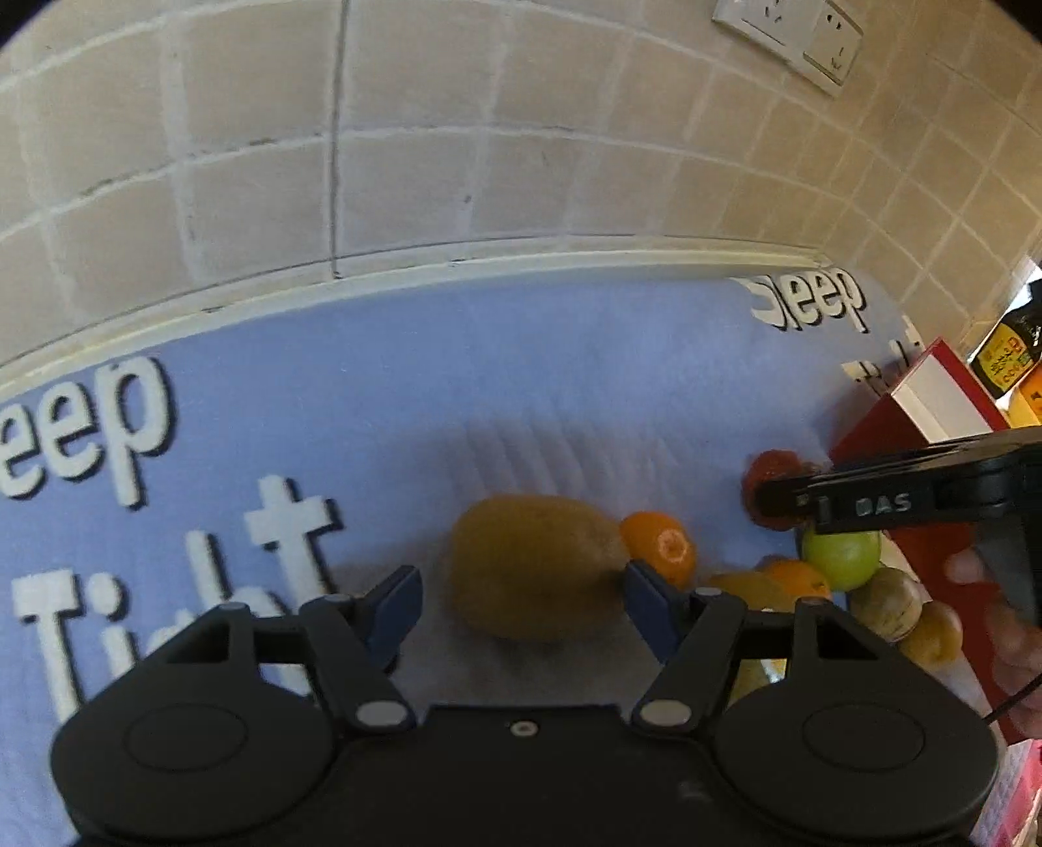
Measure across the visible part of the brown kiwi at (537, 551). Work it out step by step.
True size ≈ 4.8 cm
Edge pixels: (537, 494), (537, 640)
Size in pixels = 640 − 494 = 146 px
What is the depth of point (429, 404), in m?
0.225
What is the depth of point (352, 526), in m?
0.185
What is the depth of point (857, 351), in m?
0.375
